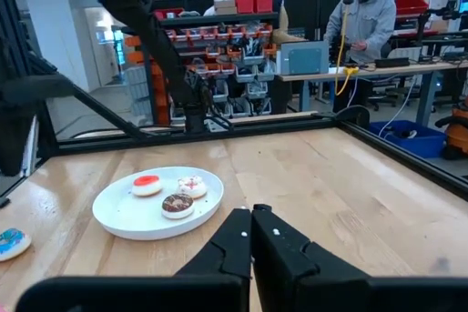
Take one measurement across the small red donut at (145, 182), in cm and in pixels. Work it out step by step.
Physical size ≈ 4.6 cm
Edges: (132, 189), (160, 182)
Apparent size = √((160 - 132)² + (189 - 182)²) = 29 px
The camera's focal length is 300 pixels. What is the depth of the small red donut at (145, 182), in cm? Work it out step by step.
Distance from the camera = focal length · physical size / apparent size = 300 · 4.6 / 29 = 47.6 cm
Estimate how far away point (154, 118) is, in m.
2.57
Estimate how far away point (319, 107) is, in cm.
303.6
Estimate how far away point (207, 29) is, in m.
2.26
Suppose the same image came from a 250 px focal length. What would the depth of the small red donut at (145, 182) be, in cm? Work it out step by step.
Distance from the camera = focal length · physical size / apparent size = 250 · 4.6 / 29 = 39.7 cm
